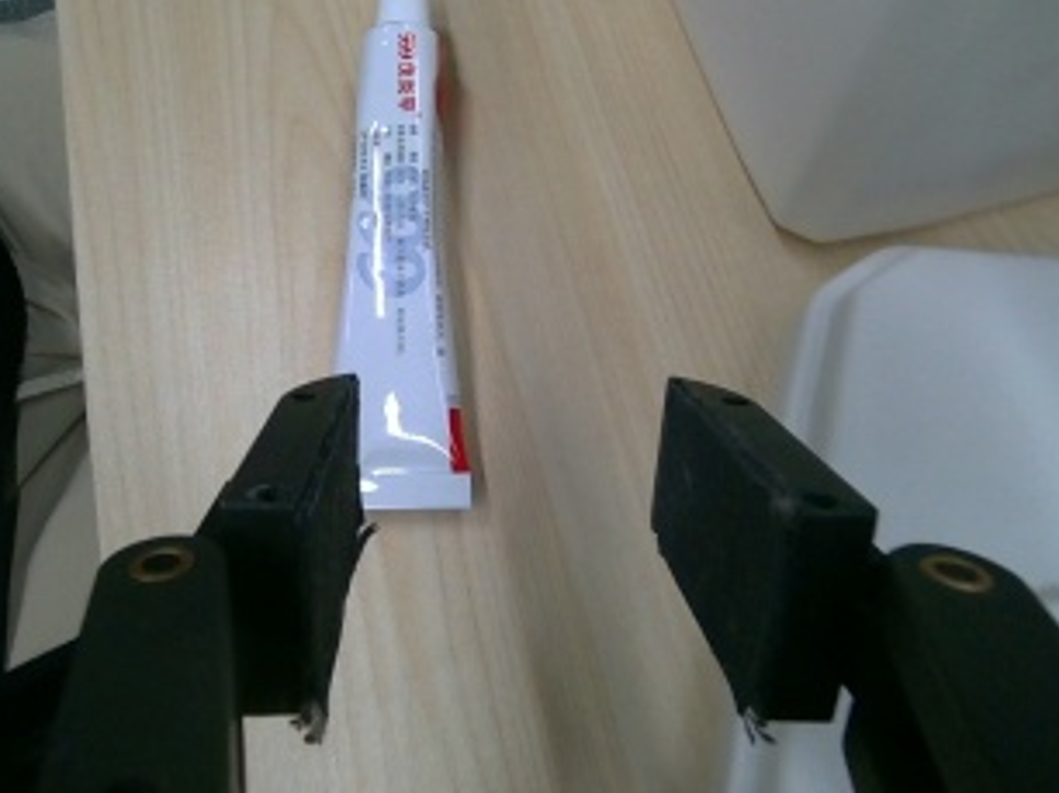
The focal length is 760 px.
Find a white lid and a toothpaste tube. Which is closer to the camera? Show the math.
White lid: pixel (998, 413), depth ≈ 13.5 cm
Toothpaste tube: pixel (403, 237), depth ≈ 17.2 cm
Compare the depths: 13.5 < 17.2
Answer: white lid
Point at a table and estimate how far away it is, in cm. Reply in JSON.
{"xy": [569, 223], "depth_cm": 18.8}
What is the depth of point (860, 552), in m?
0.069
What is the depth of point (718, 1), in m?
0.172
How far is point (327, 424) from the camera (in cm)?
8.9
